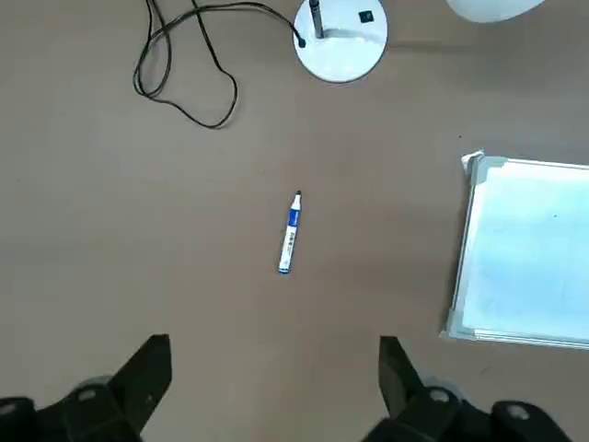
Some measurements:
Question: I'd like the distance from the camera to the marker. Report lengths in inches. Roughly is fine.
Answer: About 22 inches.

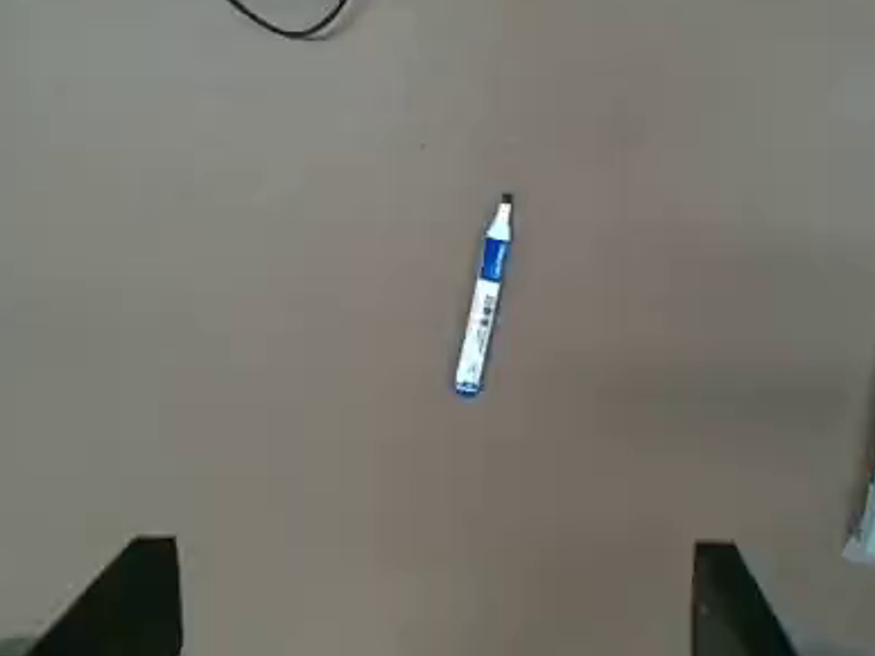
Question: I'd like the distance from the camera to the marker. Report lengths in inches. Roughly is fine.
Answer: About 23 inches.

